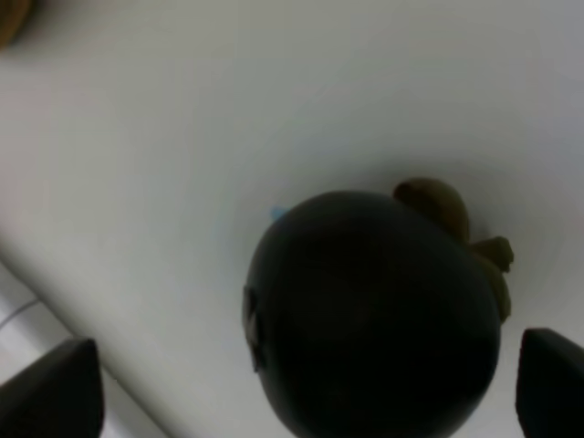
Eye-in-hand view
Measure pixel 73,30 to the fruit @ 374,338, straight line. Answer in centimeters.
Answer:
12.9 cm
What's the range from the camera to the fruit @ 374,338? Answer in centimeters.
Answer:
11.1 cm
Tell me the distance from the viewpoint to pixel 255,172. Answer in centimeters.
Answer:
16.6 cm
Pixel 201,410 to pixel 295,157, how far? Answer in centimeters.
Answer:
9.0 cm
What is the distance between the camera and pixel 175,313? Answer in centimeters.
Answer:
17.9 cm
Estimate how far from the lens pixel 120,267 is. Answer in centimeters.
Answer:
17.9 cm
